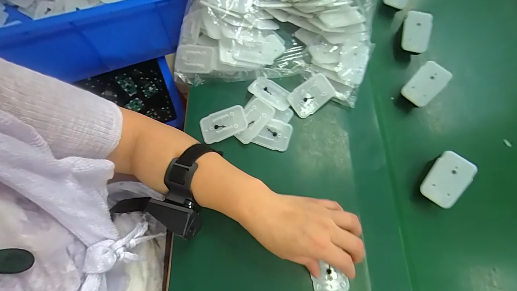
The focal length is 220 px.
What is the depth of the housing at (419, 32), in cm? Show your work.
Edges: (420, 11), (412, 52)
Real size ≈ 7.0 cm
Size in the image = sqrt((420 - 412)^2 + (52 - 11)^2) = 42 px
Distance = focal length * real size / size in the image = 220 * 7.0 / 42 = 36.7 cm
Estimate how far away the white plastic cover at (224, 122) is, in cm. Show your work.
Edges: (201, 132), (246, 117)
Real size ≈ 7.0 cm
Size in the image = sqrt((246 - 201)^2 + (132 - 117)^2) = 47 px
Distance = focal length * real size / size in the image = 220 * 7.0 / 47 = 32.8 cm
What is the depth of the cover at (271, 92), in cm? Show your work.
Edges: (252, 82), (289, 105)
Real size ≈ 6.9 cm
Size in the image = sqrt((289 - 252)^2 + (105 - 82)^2) = 44 px
Distance = focal length * real size / size in the image = 220 * 6.9 / 44 = 34.5 cm
